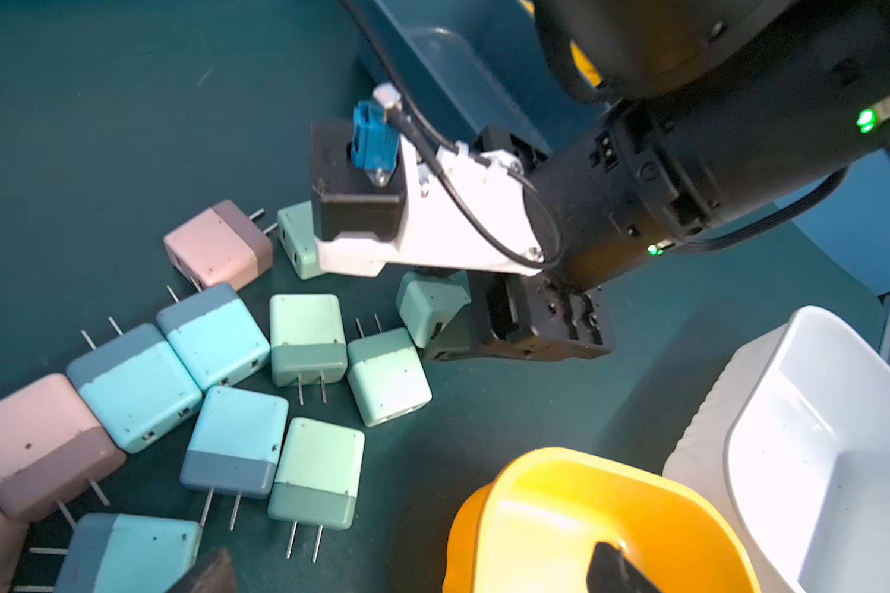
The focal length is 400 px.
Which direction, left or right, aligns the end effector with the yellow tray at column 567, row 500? I'd say right.
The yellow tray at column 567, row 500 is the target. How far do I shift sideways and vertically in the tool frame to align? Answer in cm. It's 9.2 centimetres to the right and 10.9 centimetres down.
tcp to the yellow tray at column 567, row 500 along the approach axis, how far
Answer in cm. Close to 10.3 centimetres.
